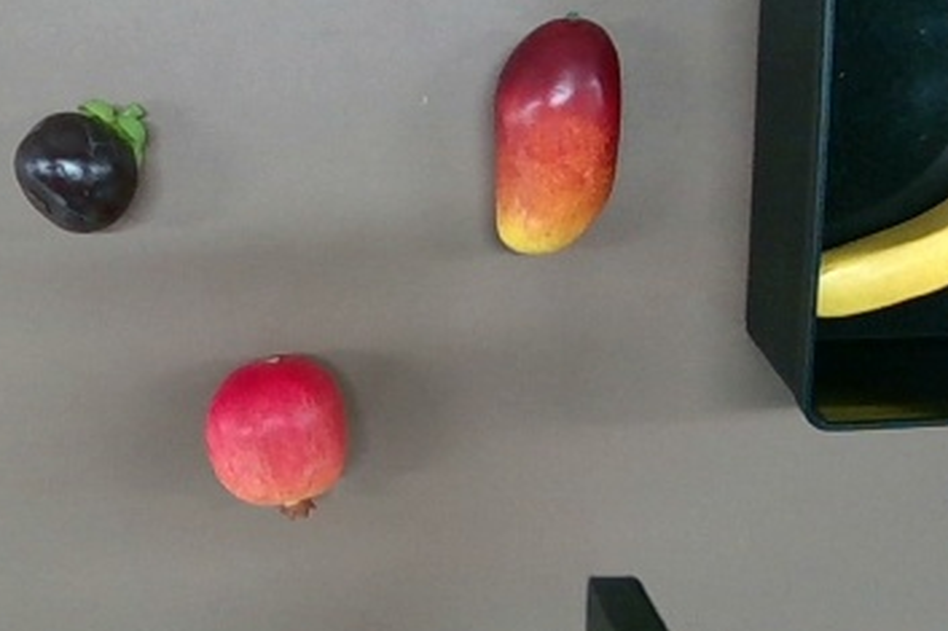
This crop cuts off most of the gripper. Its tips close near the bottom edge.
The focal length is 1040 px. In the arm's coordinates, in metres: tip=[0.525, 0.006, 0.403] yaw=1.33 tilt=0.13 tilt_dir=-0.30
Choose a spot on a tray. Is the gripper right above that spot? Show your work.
Tray: at (782, 173)
Going straight down, the gripper lands at: (338, 165)
Error right in the image ≈ 0.222 m
Error up in the image ≈ 0.000 m
Image right, in the arm's axes = (cos(yaw), sin(yaw)) = (cos(1.33), sin(1.33)) = (0.238, 0.971)
Image up, in the arm's axes = (-sin(yaw), cos(yaw)) = (-0.971, 0.238)
Move = error right × image right + error up × image up = 0.222 × (0.238, 0.971) + 0.000 × (-0.971, 0.238) = (0.053, 0.216) m
Target = tip + move = (0.525, 0.006) + (0.053, 0.216) = (0.578, 0.222) m
Length of the move = √(0.053² + 0.216²) = 0.222 m
Lined up (within 0.02 m)? 0.222 ≥ 0.02, so no
